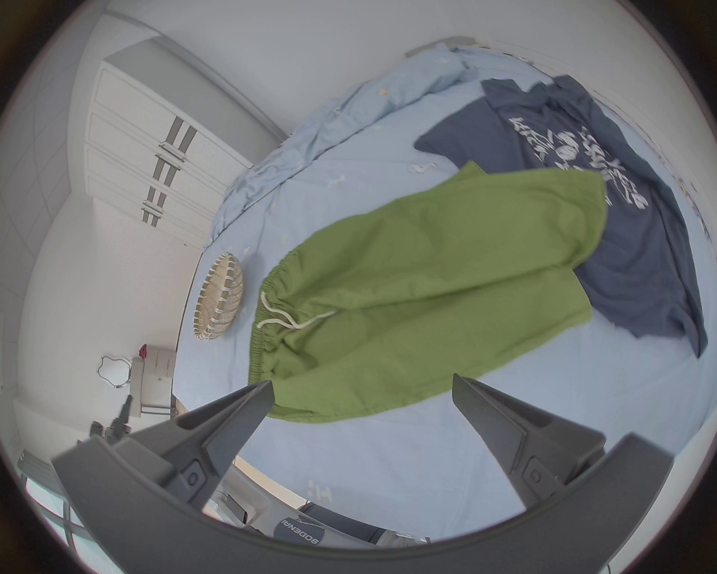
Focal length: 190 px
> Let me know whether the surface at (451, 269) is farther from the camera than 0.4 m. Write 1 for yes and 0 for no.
0
